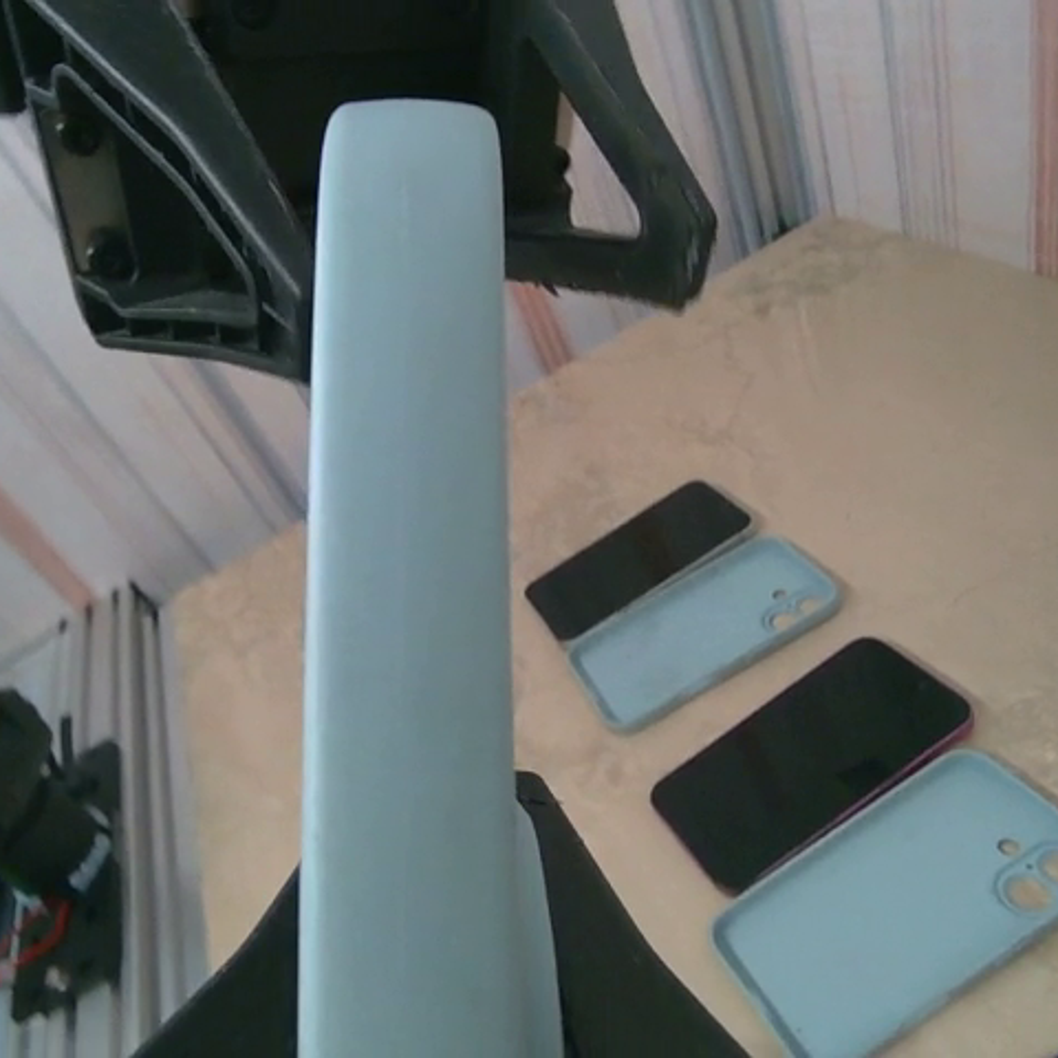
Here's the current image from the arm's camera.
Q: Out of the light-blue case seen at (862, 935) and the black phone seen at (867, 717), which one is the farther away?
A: black phone
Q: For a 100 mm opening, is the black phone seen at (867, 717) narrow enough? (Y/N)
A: Y
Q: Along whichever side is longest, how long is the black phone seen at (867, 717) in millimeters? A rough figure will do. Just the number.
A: 146
